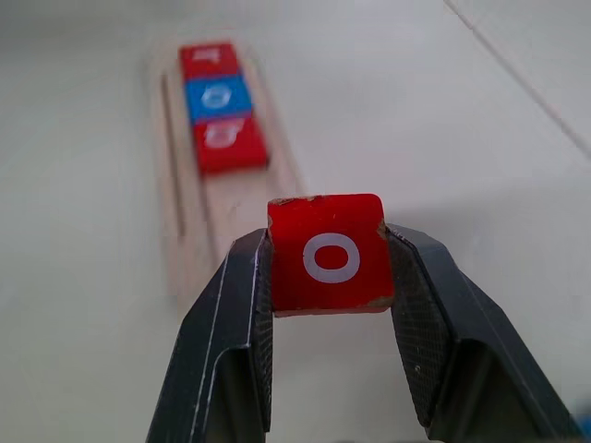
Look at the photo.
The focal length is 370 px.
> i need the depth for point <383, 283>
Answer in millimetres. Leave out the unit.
89
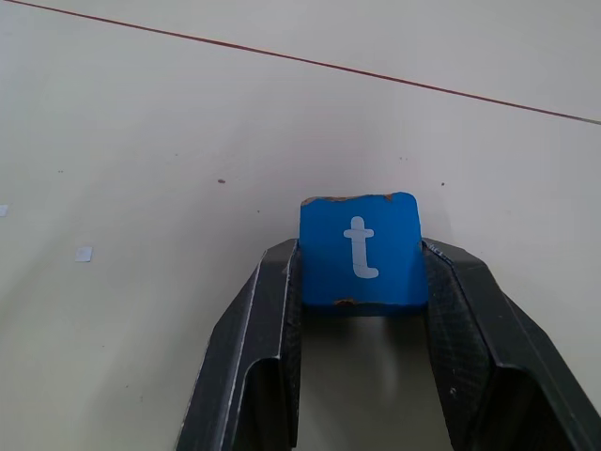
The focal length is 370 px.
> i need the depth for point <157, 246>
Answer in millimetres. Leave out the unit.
110
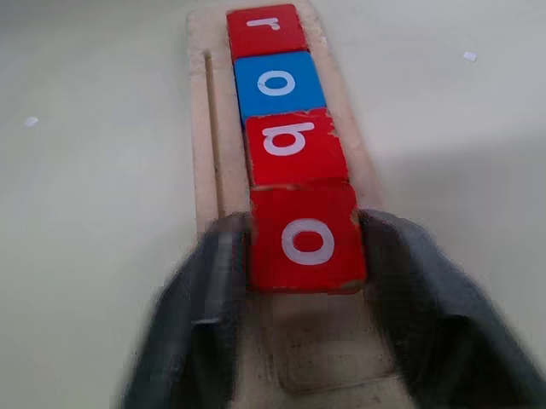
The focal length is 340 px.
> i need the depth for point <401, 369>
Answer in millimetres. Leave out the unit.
69
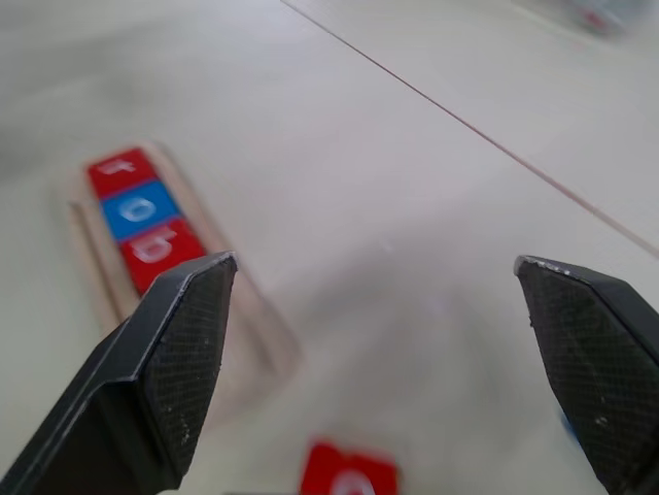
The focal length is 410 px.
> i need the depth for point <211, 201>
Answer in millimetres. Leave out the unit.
199
